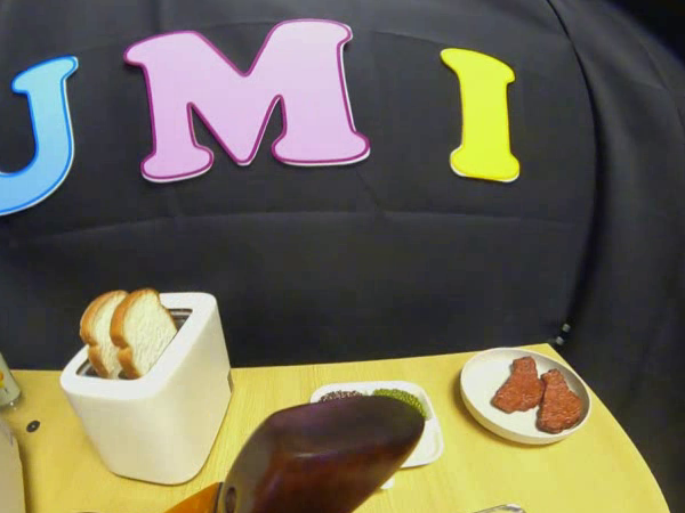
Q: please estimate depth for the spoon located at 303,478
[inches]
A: 2.0 in
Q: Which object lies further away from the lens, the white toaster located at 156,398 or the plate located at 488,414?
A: the plate
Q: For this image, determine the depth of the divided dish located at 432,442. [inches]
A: 14.5 in
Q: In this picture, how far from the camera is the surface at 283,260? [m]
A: 0.610 m
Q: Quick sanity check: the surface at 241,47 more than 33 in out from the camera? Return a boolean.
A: false
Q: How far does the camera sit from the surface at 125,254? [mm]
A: 534 mm
